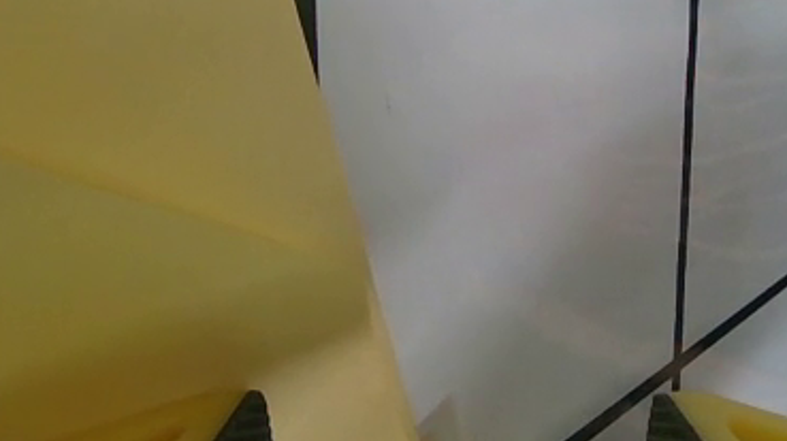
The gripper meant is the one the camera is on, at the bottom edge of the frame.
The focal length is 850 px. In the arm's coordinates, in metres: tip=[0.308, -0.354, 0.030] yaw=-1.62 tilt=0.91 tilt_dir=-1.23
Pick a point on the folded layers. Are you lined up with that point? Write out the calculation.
Folded layers: at (24, 139)
Going straight down, the gripper lands at: (327, 372)
Offset right in the image ≈ -0.035 m
Offset up in the image ≈ 0.034 m
Image right, in the arm's axes = (cos(yaw), sin(yaw)) = (cos(-1.62), sin(-1.62)) = (-0.049, -0.999)
Image up, in the arm's axes = (-sin(yaw), cos(yaw)) = (0.999, -0.049)
Move = offset right × image right + offset up × image up = -0.035 × (-0.049, -0.999) + 0.034 × (0.999, -0.049) = (0.036, 0.033) m
Goal = tip + move = (0.308, -0.354) + (0.036, 0.033) = (0.344, -0.321) m
Length of the move = √(0.036² + 0.033²) = 0.049 m
Lined up (within 0.02 m)? 0.049 ≥ 0.02, so no
